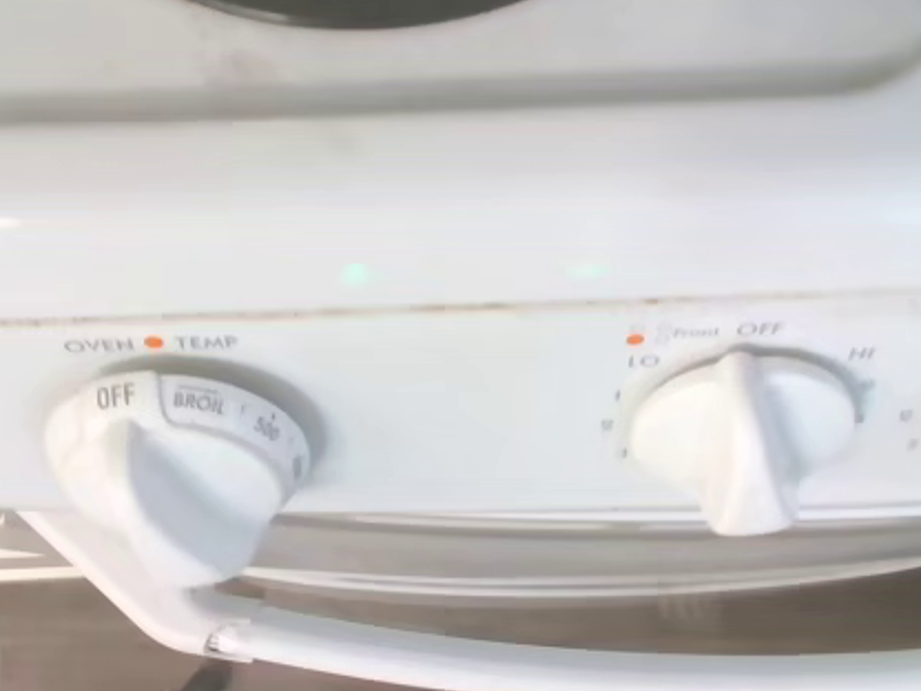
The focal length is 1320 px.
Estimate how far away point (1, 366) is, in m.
0.322
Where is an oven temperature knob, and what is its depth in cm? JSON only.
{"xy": [180, 459], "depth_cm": 32.3}
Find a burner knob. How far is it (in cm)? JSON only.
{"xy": [744, 437], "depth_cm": 30.3}
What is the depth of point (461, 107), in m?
0.280
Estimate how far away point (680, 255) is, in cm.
27.8
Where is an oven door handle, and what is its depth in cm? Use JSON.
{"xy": [596, 663], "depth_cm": 39.9}
